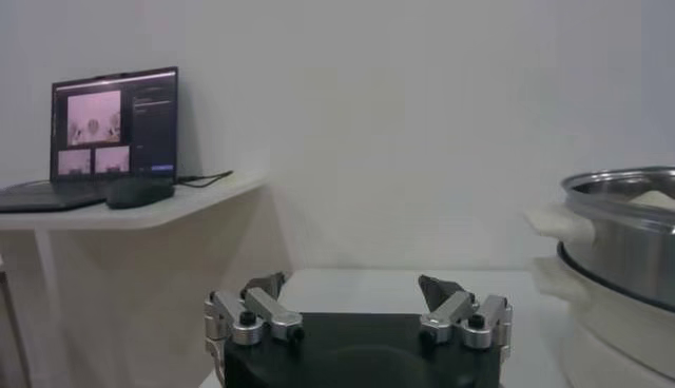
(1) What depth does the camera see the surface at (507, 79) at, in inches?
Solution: About 24.6 inches.
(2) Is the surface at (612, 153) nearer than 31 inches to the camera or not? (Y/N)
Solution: Y.
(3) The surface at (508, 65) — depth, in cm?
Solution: About 62.1 centimetres.
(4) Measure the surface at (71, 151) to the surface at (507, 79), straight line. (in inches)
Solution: About 37.2 inches.
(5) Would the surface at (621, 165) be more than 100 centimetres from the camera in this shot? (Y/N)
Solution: N.
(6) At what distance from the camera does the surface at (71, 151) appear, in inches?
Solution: About 31.2 inches.
